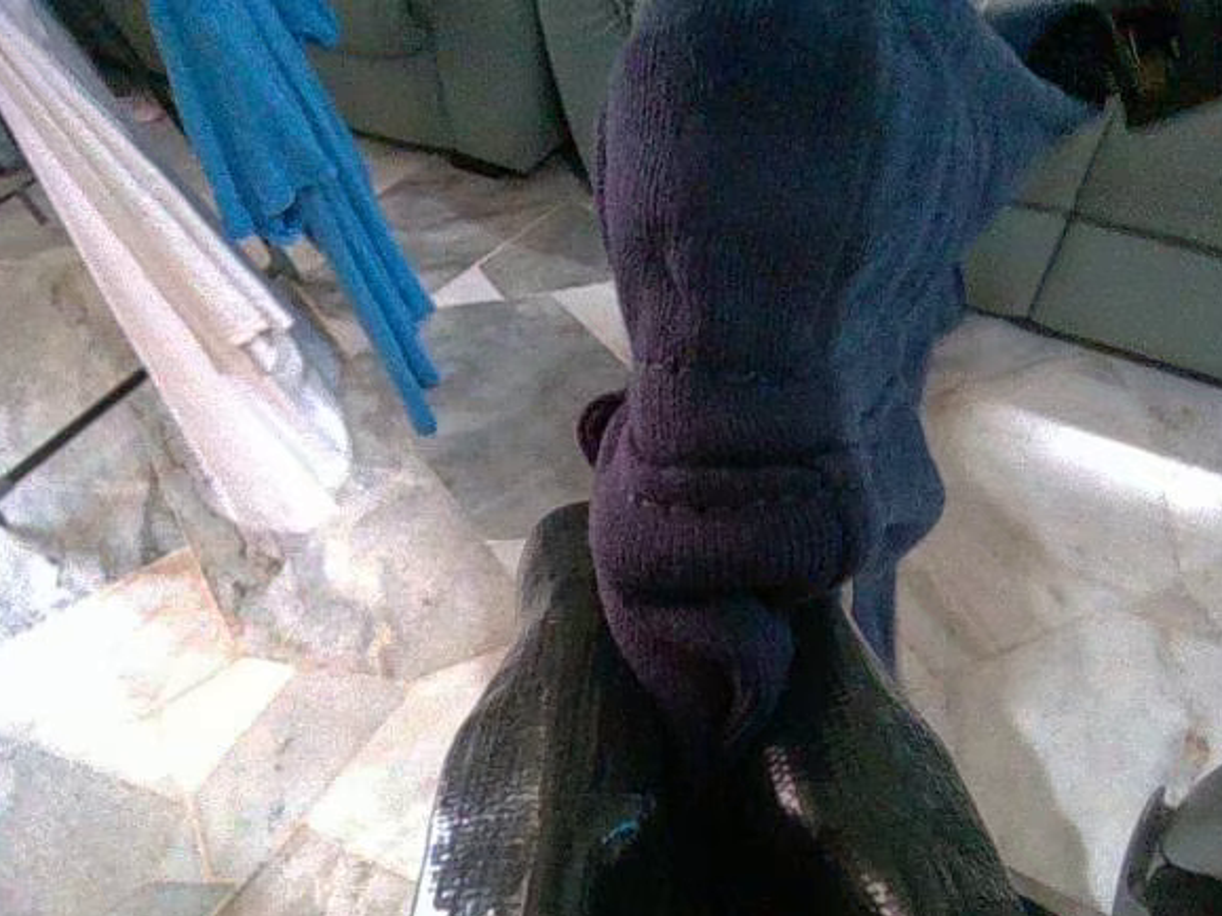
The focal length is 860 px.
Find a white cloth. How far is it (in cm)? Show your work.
Pixel: (209, 332)
Edges: (95, 281), (208, 218)
Size in pixels = √((208 - 95)² + (281 - 218)²) = 129 px
Actual size ≈ 12.4 cm
Distance from the camera = focal length · actual size / size in pixels = 860 · 12.4 / 129 = 82.7 cm
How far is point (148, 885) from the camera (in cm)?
85.0
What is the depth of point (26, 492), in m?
1.189
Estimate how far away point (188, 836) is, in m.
0.874
